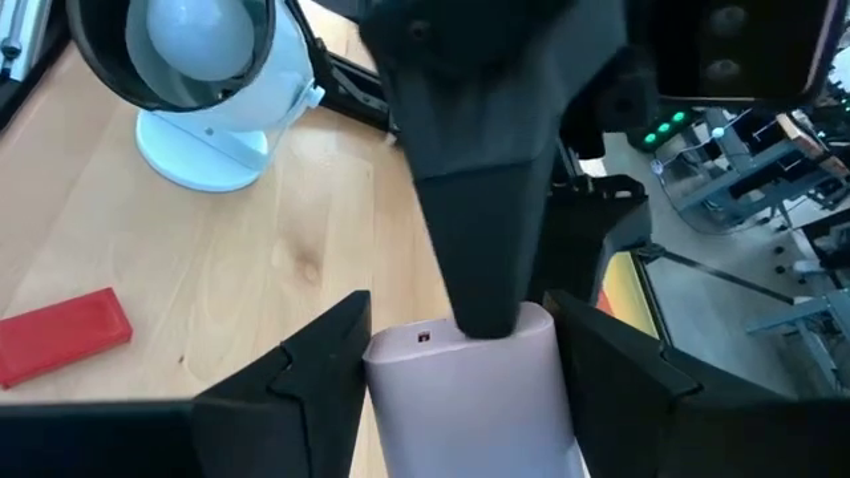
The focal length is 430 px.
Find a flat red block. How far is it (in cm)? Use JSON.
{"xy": [60, 336], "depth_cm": 24.8}
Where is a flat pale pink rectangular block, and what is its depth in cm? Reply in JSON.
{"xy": [464, 391], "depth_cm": 8.4}
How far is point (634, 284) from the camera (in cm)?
55.1
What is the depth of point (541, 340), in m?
0.09
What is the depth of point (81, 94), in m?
0.34
